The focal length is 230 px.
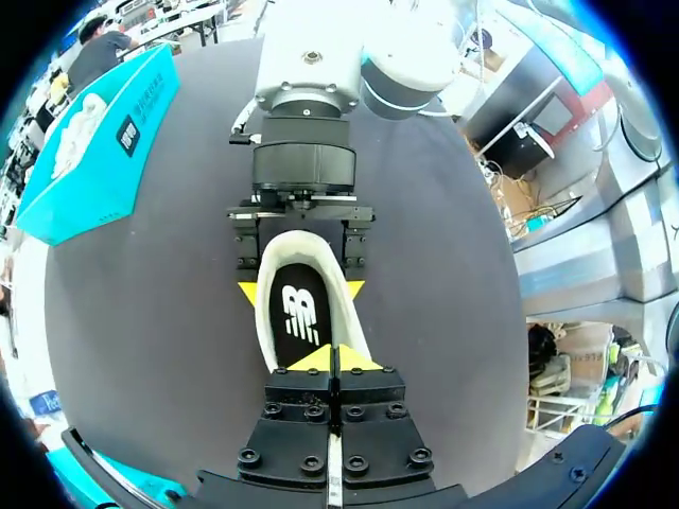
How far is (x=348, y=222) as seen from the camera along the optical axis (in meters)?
0.195

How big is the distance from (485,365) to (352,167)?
13.73 inches

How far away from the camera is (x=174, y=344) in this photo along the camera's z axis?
202mm

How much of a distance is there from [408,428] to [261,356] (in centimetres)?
20.5

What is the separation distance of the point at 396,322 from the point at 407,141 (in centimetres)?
31.2

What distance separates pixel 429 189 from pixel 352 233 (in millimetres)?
207

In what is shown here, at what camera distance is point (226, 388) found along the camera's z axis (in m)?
0.203

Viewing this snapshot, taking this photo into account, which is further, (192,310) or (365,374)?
(192,310)

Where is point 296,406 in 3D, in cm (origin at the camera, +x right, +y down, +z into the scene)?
(-1.5, 5.5, 7.0)

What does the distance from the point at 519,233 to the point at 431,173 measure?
67.37 inches

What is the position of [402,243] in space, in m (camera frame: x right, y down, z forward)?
(0.088, -0.022, 0.293)

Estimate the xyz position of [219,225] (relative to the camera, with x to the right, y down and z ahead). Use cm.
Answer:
(-14.8, -4.3, 25.1)

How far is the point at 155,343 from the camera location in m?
0.195

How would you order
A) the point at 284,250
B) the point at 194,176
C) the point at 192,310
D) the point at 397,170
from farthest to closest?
the point at 397,170
the point at 194,176
the point at 192,310
the point at 284,250

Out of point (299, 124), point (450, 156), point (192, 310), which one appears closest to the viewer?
point (299, 124)

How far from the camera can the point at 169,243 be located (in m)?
0.231

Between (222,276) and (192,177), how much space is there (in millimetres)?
159

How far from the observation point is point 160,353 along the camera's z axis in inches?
7.61

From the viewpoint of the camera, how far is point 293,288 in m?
0.210

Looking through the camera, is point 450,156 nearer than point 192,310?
No

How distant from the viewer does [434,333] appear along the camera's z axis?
0.881 ft

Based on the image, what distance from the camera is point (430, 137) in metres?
0.372

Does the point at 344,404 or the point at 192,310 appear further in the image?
the point at 192,310
